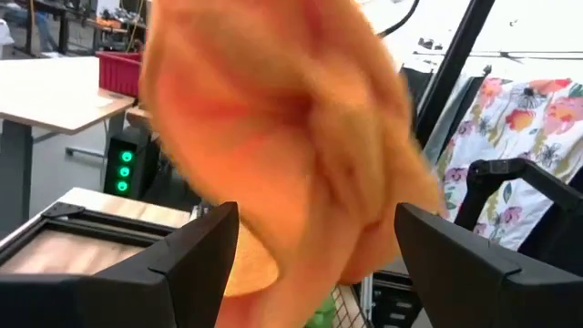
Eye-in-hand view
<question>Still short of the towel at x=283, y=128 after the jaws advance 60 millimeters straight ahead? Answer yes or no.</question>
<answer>No</answer>
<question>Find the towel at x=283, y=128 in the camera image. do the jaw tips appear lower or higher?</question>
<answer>Lower</answer>
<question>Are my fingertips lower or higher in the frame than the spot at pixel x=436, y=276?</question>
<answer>Higher</answer>
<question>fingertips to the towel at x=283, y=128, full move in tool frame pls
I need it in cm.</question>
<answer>Left by 1.5 centimeters; up by 2.6 centimeters; forward by 3.3 centimeters</answer>
